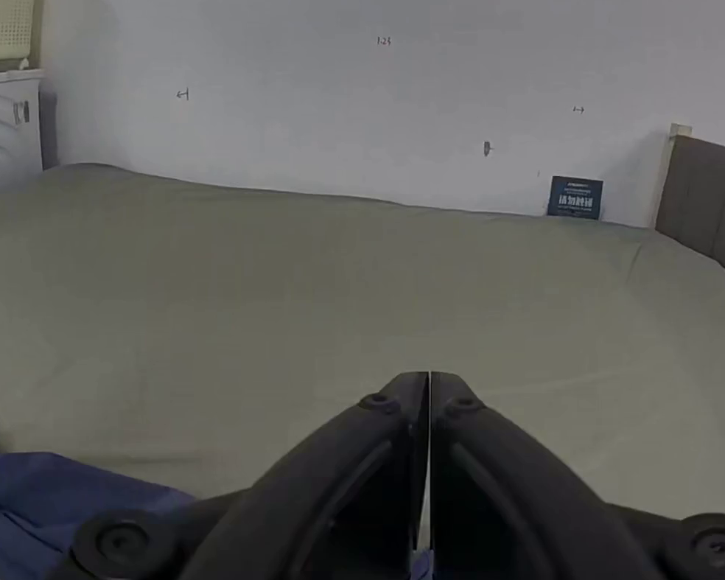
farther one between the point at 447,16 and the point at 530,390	the point at 447,16
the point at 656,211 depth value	1073 millimeters
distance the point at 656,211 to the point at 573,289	666 millimeters
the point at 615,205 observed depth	1159 millimeters
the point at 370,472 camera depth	78 millimeters
